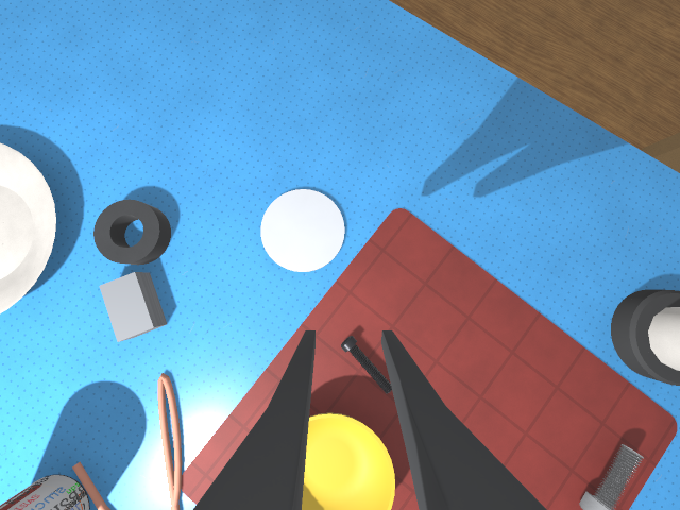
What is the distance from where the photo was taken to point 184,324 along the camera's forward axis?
0.910ft

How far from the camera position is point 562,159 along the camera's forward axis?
301mm

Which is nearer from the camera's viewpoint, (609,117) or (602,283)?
(602,283)

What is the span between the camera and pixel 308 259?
0.28 m

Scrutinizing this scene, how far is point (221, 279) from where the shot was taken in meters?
0.28

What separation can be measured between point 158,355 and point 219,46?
0.34m

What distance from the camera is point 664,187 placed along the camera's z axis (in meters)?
0.30

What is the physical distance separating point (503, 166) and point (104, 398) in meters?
0.47

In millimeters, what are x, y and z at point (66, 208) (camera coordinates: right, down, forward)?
(-283, -48, 287)

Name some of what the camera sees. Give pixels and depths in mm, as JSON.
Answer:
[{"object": "bolt", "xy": [366, 363], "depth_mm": 265}, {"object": "coaster", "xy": [302, 231], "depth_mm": 284}, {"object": "block", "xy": [133, 305], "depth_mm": 258}, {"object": "bowl", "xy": [345, 466], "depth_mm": 262}]

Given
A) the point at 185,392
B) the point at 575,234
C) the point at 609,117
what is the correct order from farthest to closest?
the point at 609,117, the point at 575,234, the point at 185,392

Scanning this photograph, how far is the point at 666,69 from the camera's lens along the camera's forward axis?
3.903 feet

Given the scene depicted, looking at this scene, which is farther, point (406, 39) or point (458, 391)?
point (406, 39)

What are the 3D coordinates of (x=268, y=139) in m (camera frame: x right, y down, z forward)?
(-0.077, -0.124, 0.297)

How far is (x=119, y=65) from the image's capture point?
0.994 ft

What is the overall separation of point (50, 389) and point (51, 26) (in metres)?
0.39

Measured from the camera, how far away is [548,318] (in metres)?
0.28

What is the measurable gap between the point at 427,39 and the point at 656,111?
154.9 centimetres
